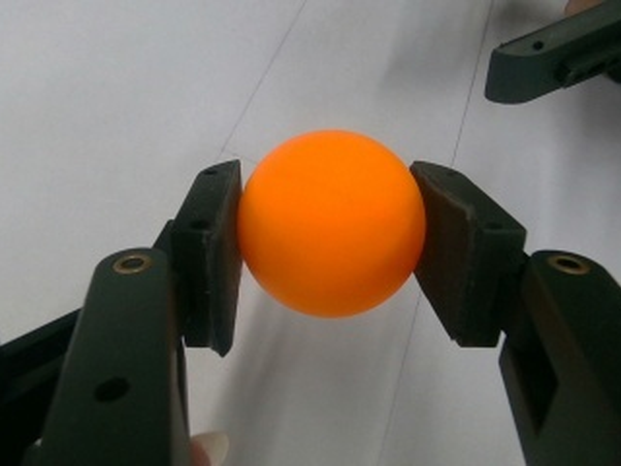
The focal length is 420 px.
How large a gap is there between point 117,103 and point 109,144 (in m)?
0.020

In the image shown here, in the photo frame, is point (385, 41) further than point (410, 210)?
Yes

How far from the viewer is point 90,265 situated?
0.142m

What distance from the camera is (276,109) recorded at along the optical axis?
184 millimetres

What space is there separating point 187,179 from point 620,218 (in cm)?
18.9

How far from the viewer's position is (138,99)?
0.173 metres

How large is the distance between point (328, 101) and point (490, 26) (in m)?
0.114

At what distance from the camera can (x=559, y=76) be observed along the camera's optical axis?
13.3cm

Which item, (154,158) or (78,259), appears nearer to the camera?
(78,259)

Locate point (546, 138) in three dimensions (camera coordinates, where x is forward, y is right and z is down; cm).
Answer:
(20.4, 11.3, -4.5)

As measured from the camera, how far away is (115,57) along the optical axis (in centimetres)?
18.1

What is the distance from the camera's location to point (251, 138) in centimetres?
17.5

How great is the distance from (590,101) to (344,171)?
21.0 cm

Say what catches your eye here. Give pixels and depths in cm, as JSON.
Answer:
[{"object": "orange ball", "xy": [330, 222], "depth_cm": 7.0}]

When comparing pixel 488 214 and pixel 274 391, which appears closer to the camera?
pixel 488 214

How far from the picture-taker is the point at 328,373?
14.1 centimetres

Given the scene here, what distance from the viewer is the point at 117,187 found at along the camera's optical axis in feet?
0.509

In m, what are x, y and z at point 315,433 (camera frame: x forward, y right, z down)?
(0.132, 0.001, 0.063)
